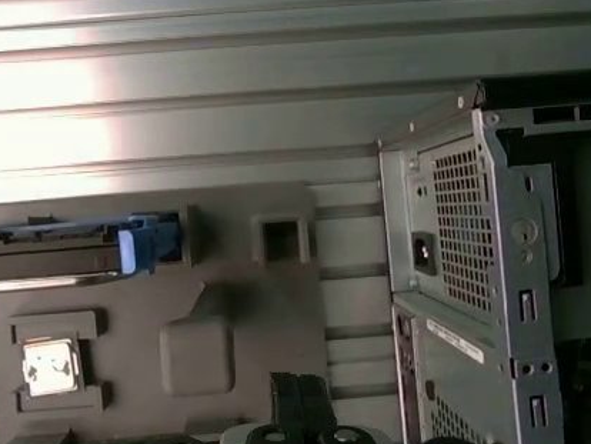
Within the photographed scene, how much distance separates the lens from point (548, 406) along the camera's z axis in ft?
0.69

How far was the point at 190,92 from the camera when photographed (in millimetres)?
368

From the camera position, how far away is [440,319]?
0.936 feet

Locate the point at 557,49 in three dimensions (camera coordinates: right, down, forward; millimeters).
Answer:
(177, -117, 387)

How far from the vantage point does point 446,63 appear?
1.249ft

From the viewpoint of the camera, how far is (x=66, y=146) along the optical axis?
0.36m

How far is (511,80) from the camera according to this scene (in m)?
0.21

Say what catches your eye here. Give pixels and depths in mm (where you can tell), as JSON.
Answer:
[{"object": "disk", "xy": [36, 251], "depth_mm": 213}, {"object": "grey fixture", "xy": [224, 293]}]

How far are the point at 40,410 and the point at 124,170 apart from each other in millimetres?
161

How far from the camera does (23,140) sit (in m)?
0.36

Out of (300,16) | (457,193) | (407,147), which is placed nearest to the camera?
(457,193)

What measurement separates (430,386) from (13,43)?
0.34m

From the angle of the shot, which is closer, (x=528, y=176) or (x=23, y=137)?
(x=528, y=176)

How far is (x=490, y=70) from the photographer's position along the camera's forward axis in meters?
0.38

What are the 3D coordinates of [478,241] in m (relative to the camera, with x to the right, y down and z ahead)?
(0.083, 0.009, 0.263)

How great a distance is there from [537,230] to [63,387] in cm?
28.8

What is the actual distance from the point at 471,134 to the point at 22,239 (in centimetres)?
19.6

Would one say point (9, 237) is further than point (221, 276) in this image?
No
